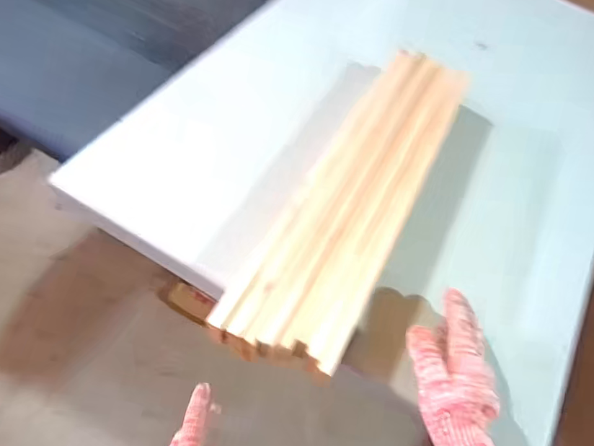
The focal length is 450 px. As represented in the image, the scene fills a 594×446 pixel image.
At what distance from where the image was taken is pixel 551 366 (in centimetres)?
47.7

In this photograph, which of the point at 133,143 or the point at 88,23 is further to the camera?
the point at 88,23

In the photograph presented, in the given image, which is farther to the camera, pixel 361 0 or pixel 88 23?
pixel 88 23

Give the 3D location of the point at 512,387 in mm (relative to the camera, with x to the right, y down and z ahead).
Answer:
(239, 183, 480)

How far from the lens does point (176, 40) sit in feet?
3.438

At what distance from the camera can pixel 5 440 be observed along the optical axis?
1247mm

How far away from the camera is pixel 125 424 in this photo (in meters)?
1.253

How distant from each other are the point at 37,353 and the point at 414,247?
3.840 feet

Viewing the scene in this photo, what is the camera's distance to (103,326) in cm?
134.6

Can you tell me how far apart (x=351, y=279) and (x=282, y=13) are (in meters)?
0.528

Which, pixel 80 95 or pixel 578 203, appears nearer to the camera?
pixel 578 203

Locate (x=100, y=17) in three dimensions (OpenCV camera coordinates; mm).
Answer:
(-398, -421, 969)

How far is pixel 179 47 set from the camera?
1.052m

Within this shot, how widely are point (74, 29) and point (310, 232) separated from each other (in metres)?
0.747

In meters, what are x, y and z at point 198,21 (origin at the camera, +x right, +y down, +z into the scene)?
(-0.221, -0.460, 1.054)

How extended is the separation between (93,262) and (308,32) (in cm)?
99.1

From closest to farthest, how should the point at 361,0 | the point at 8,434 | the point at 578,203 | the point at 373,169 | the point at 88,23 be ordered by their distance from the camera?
1. the point at 373,169
2. the point at 578,203
3. the point at 361,0
4. the point at 88,23
5. the point at 8,434

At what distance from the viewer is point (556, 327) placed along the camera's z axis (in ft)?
1.638

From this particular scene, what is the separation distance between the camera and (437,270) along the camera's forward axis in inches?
22.22

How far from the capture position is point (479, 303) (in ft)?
1.759

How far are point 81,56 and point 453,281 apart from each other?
861mm

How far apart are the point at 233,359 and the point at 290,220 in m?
0.805

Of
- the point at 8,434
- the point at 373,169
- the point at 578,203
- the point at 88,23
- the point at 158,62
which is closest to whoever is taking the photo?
the point at 373,169
